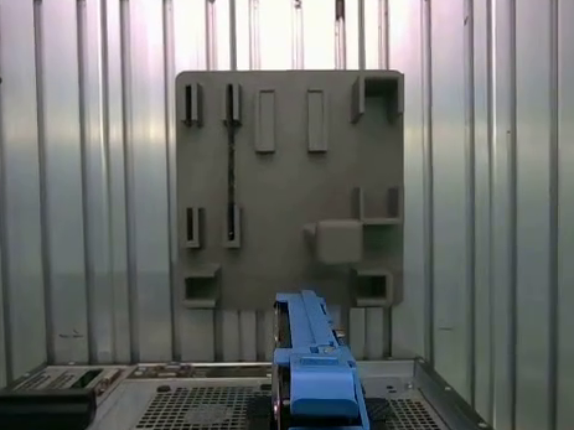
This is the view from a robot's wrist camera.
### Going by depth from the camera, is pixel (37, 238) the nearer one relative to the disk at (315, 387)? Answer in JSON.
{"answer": false}

